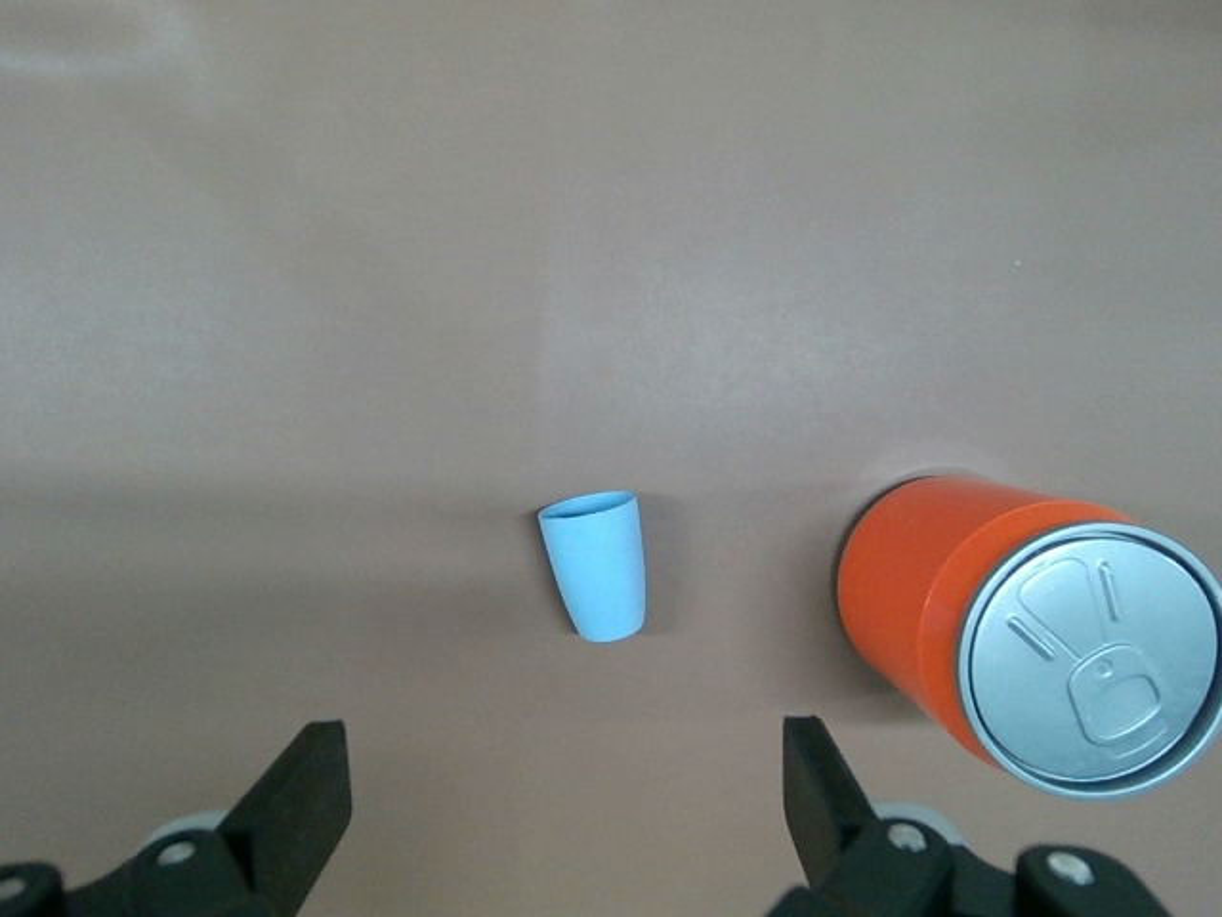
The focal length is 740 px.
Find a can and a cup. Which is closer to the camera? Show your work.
Can: pixel (1045, 625), depth ≈ 42.3 cm
Cup: pixel (592, 530), depth ≈ 55.3 cm
Comparison: 42.3 < 55.3
Answer: can
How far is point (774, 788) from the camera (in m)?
0.636
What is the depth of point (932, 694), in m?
0.457
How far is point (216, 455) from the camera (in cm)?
60.3
